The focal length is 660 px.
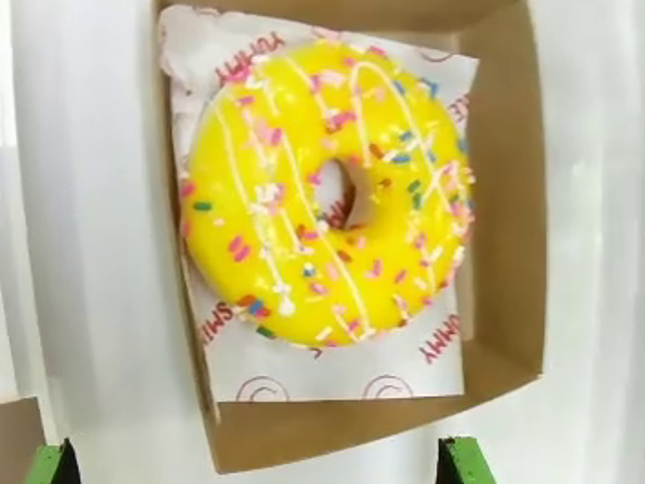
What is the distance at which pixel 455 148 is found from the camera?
20.0 centimetres

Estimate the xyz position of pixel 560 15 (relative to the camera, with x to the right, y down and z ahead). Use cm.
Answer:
(10.4, -9.9, 26.4)

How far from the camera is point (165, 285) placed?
0.20 m

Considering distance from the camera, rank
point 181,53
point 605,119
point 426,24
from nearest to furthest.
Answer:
point 181,53 → point 426,24 → point 605,119

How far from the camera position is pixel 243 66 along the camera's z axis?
18.5 cm

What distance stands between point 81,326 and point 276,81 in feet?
0.31

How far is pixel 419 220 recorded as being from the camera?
19.4 cm

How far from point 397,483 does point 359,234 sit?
119 millimetres

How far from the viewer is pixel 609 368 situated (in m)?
0.31

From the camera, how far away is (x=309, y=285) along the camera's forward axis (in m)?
0.18

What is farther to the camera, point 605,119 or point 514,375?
point 605,119

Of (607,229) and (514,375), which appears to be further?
(607,229)

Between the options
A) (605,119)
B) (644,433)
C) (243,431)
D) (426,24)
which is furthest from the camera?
(644,433)

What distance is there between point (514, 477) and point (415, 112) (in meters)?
0.19

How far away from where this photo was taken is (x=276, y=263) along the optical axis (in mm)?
179

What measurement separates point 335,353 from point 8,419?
112mm

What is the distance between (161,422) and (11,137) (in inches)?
4.09

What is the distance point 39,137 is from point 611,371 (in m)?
0.28

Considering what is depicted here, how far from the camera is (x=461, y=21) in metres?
0.23

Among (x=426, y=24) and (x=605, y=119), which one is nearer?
(x=426, y=24)

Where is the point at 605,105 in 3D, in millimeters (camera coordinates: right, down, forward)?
(131, -63, 282)

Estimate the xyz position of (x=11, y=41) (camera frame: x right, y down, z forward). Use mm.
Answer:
(-89, -58, 170)

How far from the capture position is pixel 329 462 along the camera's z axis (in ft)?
0.79
